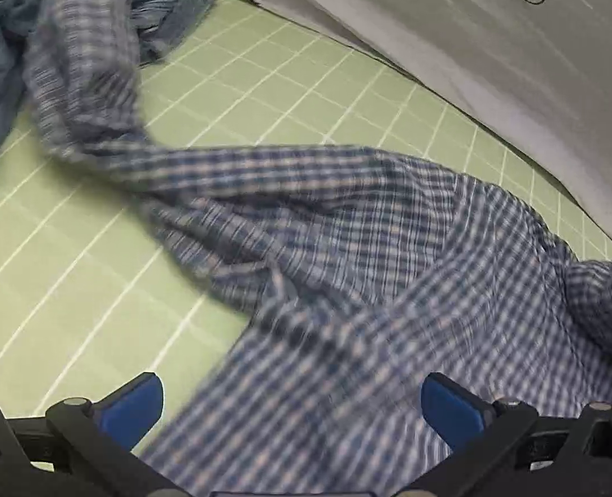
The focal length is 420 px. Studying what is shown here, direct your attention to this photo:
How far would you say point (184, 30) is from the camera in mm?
346

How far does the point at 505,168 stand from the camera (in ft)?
1.258

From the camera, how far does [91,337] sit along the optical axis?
8.19 inches

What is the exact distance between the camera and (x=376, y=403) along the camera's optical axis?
0.209 meters

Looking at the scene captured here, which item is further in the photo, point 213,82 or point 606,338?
point 213,82

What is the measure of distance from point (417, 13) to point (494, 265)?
0.271 meters

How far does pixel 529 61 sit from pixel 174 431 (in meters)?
0.424

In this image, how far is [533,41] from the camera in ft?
1.056

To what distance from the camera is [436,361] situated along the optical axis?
224 millimetres

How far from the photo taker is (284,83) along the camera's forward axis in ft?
1.189

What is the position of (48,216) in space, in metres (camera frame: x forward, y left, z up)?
(0.238, 0.169, 0.023)

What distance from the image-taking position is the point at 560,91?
339mm

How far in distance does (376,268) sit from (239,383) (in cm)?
10.8

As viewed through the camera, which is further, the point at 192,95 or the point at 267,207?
the point at 192,95

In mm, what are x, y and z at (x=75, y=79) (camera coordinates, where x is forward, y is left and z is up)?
(208, 135, 103)

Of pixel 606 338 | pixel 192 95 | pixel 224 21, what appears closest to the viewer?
pixel 606 338

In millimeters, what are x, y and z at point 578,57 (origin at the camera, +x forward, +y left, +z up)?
(302, -256, 183)

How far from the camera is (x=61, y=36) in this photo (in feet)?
0.675

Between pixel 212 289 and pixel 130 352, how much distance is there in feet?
0.195

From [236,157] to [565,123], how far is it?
1.098 ft

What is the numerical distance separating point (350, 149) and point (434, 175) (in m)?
0.066

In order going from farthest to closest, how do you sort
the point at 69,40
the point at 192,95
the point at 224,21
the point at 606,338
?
1. the point at 224,21
2. the point at 192,95
3. the point at 606,338
4. the point at 69,40
